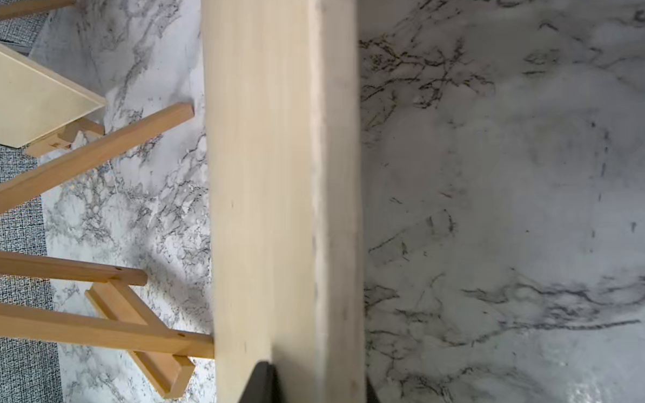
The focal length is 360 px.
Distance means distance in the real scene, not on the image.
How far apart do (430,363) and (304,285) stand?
171 millimetres

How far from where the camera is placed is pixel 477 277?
0.192 metres

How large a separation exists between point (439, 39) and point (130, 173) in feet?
1.302

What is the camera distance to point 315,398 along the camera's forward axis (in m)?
0.068

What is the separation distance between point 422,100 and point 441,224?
65 millimetres

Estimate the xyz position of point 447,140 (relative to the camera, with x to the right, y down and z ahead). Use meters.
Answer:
(0.067, -0.031, 0.195)

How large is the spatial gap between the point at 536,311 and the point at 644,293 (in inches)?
1.61

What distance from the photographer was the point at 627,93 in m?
0.149

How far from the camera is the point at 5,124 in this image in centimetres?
49.2

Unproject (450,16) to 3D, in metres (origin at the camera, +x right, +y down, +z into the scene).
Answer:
(0.067, -0.091, 0.188)

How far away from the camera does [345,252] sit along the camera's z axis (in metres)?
0.066

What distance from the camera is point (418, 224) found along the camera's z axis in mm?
209

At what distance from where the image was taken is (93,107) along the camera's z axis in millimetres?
380

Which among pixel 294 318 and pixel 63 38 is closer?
pixel 294 318

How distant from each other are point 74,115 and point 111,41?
0.108m

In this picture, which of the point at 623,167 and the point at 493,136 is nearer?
the point at 623,167

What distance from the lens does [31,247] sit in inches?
30.06

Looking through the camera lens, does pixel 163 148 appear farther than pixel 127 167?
No

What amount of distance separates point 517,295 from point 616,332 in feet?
0.123

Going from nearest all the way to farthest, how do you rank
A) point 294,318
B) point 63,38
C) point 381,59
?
1. point 294,318
2. point 381,59
3. point 63,38

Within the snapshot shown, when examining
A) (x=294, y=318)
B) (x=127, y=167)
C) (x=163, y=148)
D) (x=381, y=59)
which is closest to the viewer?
(x=294, y=318)

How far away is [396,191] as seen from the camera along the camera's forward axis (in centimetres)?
21.6

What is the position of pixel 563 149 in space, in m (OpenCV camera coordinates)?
(0.108, -0.022, 0.164)
